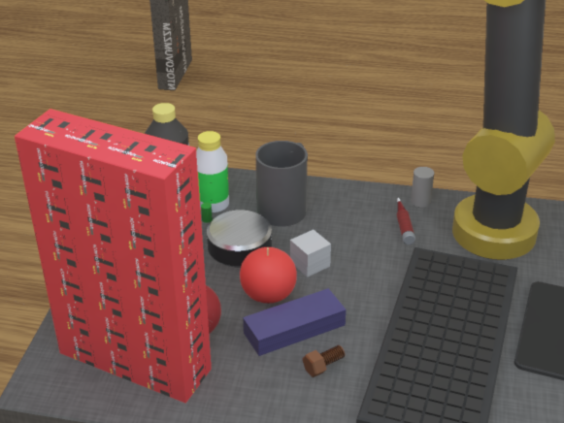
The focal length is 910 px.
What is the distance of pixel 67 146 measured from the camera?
854 millimetres

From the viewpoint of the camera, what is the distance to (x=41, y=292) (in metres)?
2.192

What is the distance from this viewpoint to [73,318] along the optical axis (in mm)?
997

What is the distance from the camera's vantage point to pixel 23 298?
7.136ft

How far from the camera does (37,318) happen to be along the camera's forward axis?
6.950 ft

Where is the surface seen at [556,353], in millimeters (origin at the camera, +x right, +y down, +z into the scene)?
(309, 160, 1043)

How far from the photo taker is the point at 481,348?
1036mm

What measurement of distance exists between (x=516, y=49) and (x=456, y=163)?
1.615 m

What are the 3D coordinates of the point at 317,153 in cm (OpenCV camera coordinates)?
(10.5, -16.9, 268.1)

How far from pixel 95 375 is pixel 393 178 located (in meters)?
1.663

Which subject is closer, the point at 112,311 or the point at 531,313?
the point at 112,311

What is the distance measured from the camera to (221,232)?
3.861 feet

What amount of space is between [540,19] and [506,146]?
15.1cm

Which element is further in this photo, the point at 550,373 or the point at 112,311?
the point at 550,373

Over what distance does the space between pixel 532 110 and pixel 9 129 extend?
2.061 metres

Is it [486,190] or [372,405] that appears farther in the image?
[486,190]

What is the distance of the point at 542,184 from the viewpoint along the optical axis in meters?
2.552
